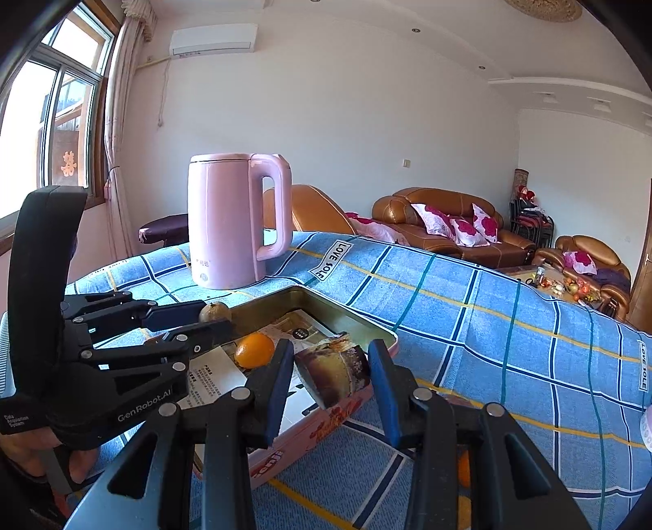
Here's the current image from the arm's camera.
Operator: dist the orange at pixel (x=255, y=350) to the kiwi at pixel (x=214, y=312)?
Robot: 6.6 centimeters
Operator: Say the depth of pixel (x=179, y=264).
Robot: 41.8 centimeters
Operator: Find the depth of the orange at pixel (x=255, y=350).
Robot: 21.9 centimeters
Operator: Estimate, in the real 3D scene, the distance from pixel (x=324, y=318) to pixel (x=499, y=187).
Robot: 405.0 centimeters
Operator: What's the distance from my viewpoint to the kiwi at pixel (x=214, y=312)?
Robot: 17.1 centimeters
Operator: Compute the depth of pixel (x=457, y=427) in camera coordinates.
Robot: 6.2 centimeters
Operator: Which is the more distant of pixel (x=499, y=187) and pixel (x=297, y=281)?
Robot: pixel (x=499, y=187)
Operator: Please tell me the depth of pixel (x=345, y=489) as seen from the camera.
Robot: 12.5 centimeters
